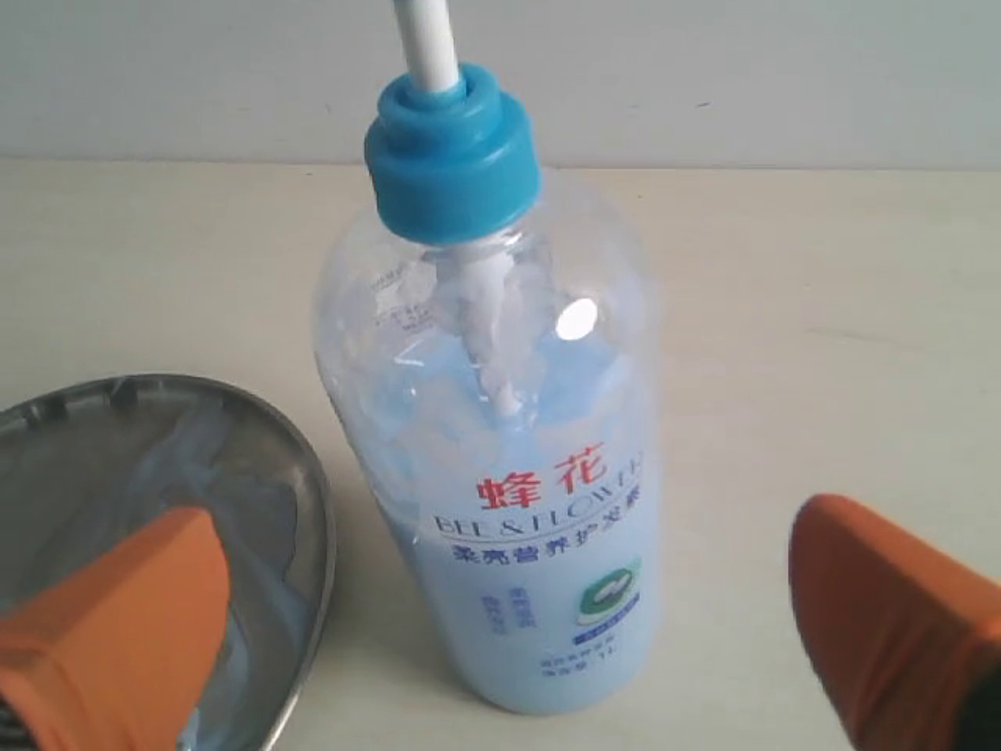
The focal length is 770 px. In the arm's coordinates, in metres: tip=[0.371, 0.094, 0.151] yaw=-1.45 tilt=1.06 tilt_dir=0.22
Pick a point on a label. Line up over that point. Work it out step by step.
Label: pixel (540, 477)
Where the gripper would land: below the picture
Gap right in the picture ≈ 0.003 m
Gap up in the picture ≈ 0.038 m
Picture right, in the arm's axes = (cos(yaw), sin(yaw)) = (cos(-1.45), sin(-1.45)) = (0.121, -0.993)
Picture up, in the arm's axes = (-sin(yaw), cos(yaw)) = (0.993, 0.121)
Move = gap right × picture right + gap up × picture up = 0.003 × (0.121, -0.993) + 0.038 × (0.993, 0.121) = (0.038, 0.002) m
Goal = tip + move = (0.371, 0.094) + (0.038, 0.002) = (0.409, 0.096) m
Distance to move = √(0.038² + 0.002²) = 0.038 m
Lined up already (within 0.02 m)? 0.038 ≥ 0.02, so no
